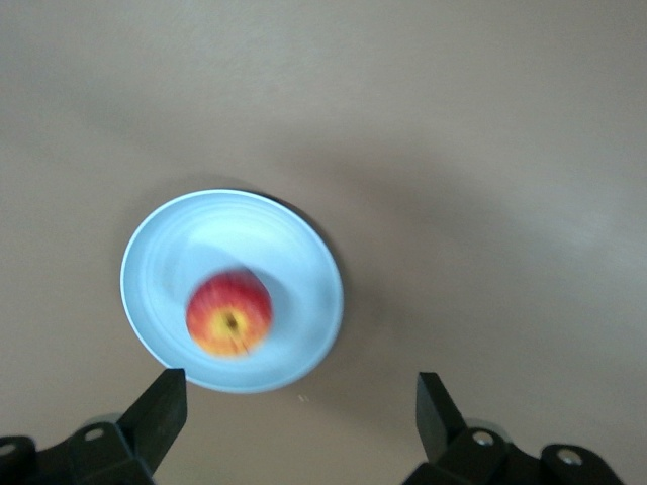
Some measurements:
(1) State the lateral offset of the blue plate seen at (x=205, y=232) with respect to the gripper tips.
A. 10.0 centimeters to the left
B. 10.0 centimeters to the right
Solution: A
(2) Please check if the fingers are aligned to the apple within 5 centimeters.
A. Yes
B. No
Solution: B
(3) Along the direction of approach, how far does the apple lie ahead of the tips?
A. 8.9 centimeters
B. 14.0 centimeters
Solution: B
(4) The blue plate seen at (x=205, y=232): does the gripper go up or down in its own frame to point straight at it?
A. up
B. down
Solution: A
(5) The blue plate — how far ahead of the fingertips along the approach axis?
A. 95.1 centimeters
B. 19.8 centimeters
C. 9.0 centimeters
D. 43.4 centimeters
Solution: B
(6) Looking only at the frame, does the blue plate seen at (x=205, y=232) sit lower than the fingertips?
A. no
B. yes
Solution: A
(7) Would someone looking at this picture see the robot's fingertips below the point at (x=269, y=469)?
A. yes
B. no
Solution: B
